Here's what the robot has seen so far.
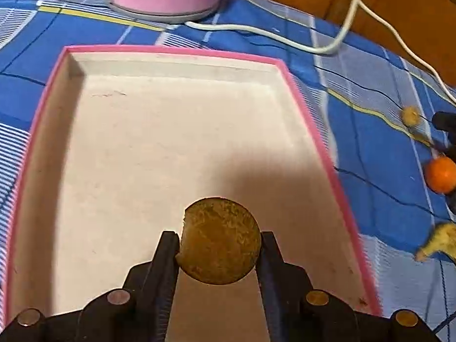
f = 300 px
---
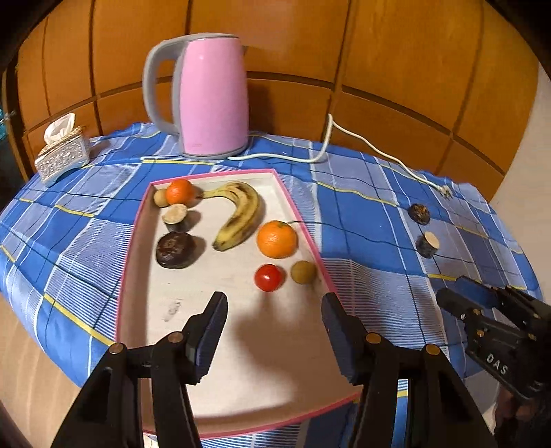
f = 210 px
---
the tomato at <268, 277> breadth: 28 mm.
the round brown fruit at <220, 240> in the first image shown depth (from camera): 99 mm.
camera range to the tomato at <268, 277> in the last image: 185 mm.
